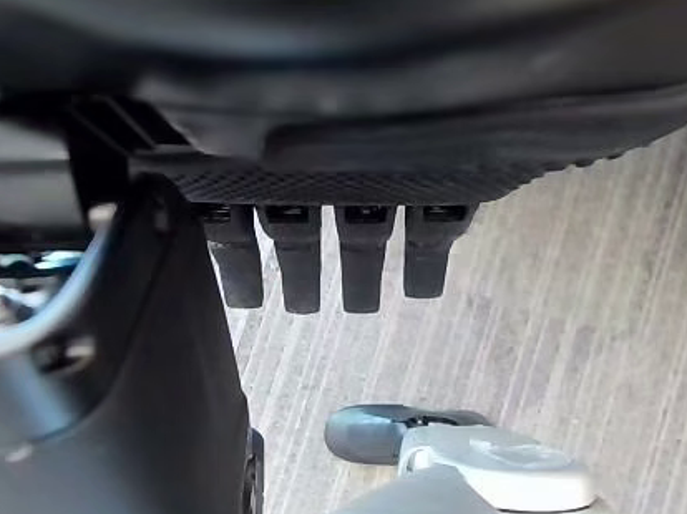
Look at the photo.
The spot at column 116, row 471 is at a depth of 6.6 centimetres.
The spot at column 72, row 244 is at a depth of 6.5 centimetres.
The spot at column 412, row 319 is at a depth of 60.9 centimetres.
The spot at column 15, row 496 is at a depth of 6.1 centimetres.
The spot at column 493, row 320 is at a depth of 59.1 centimetres.
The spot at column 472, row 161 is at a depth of 7.7 centimetres.
